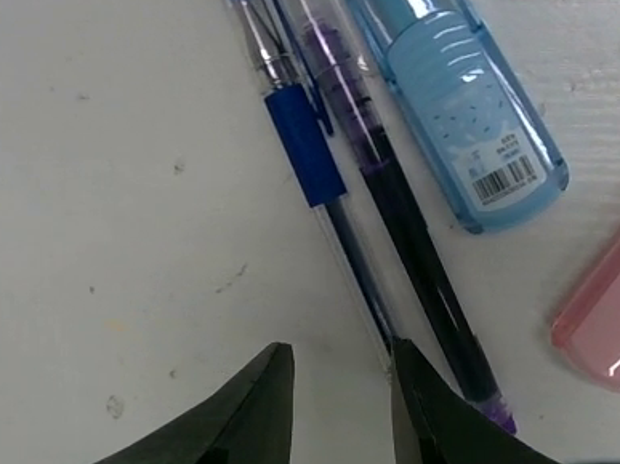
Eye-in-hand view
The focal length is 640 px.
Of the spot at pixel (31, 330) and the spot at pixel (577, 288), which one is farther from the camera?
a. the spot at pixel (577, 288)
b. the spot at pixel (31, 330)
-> b. the spot at pixel (31, 330)
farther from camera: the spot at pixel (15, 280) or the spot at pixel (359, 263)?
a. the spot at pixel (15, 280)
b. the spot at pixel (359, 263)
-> a. the spot at pixel (15, 280)
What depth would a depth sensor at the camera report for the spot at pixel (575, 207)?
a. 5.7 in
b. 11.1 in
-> a. 5.7 in
